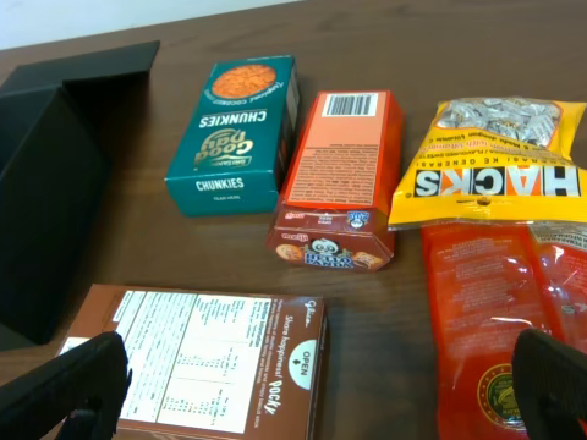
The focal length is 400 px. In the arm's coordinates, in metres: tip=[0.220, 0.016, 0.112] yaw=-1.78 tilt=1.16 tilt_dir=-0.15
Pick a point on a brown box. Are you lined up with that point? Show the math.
Brown box: at (329, 227)
Going straight down, the gripper lands: below the picture
Offset right in the picture ≈ -0.003 m
Offset up in the picture ≈ 0.114 m
Picture right, in the arm's axes = (cos(yaw), sin(yaw)) = (cos(-1.78), sin(-1.78)) = (-0.208, -0.978)
Picture up, in the arm's axes = (-sin(yaw), cos(yaw)) = (0.978, -0.208)
Move = offset right × picture right + offset up × picture up = -0.003 × (-0.208, -0.978) + 0.114 × (0.978, -0.208) = (0.112, -0.021) m
Target = tip + move = (0.220, 0.016) + (0.112, -0.021) = (0.332, -0.005) m
Length of the move = √(0.112² + (-0.021)²) = 0.114 m
Lined up (within 0.02 m)? 0.114 ≥ 0.02, so no
